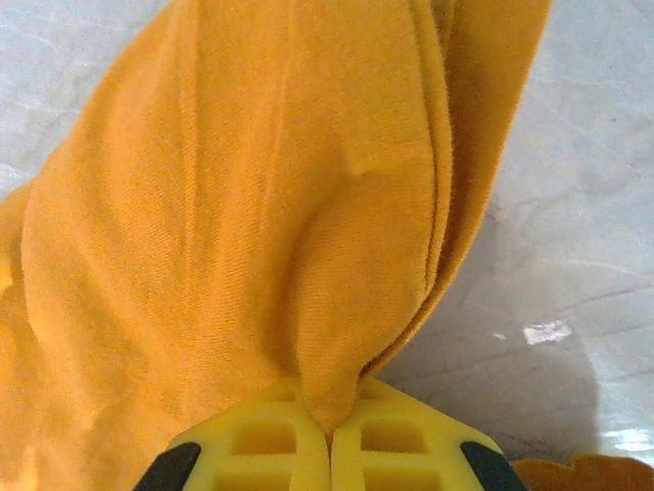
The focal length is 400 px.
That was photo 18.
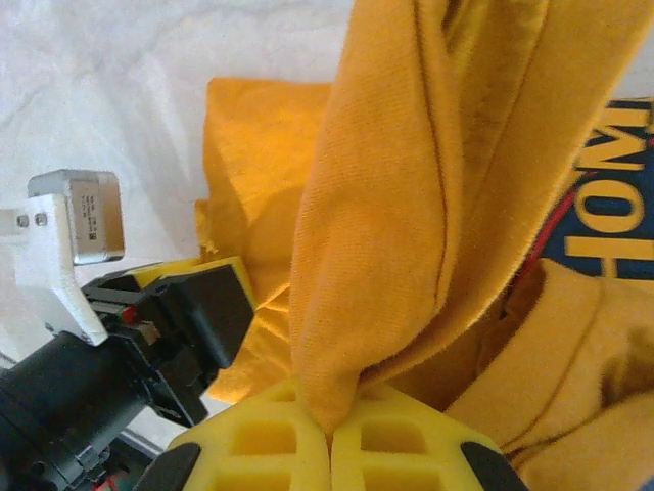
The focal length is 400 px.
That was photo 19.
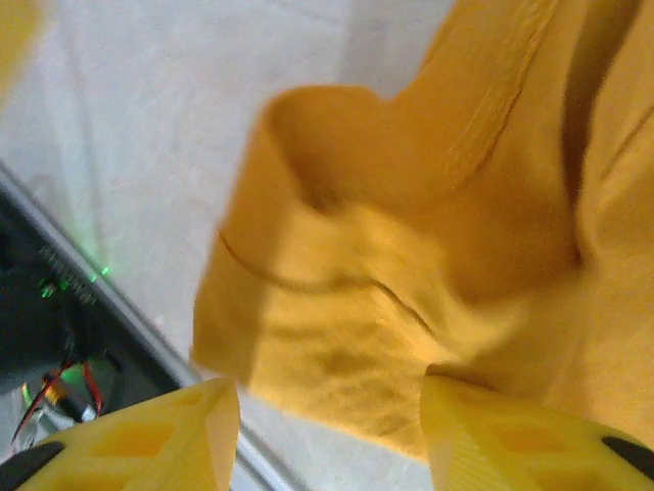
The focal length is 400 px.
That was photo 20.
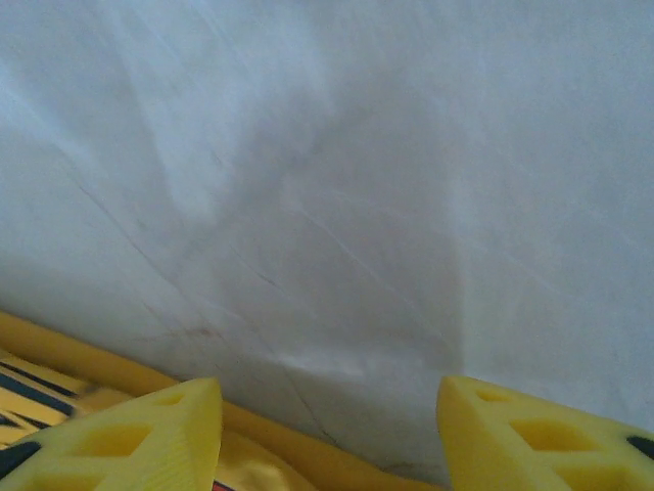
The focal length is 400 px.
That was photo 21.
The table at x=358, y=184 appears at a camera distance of 0.09 m.
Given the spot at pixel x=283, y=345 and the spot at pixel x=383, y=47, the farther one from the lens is the spot at pixel x=283, y=345.
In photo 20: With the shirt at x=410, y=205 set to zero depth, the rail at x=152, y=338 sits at 0.10 m.
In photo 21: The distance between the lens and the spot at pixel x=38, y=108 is 0.09 m.
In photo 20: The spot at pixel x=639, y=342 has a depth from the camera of 0.12 m.
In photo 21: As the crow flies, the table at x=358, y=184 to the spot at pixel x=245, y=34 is 0.04 m.
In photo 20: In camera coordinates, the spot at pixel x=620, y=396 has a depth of 0.12 m.
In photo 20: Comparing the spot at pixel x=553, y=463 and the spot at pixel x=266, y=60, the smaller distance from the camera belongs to the spot at pixel x=553, y=463.
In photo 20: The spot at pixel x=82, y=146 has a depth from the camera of 0.21 m.
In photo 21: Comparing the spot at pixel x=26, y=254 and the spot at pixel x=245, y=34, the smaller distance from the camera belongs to the spot at pixel x=245, y=34.
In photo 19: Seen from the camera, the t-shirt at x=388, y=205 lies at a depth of 0.07 m.
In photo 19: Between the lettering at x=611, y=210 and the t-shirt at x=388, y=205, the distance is 0.16 m.
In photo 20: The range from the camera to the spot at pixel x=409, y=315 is 0.12 m.
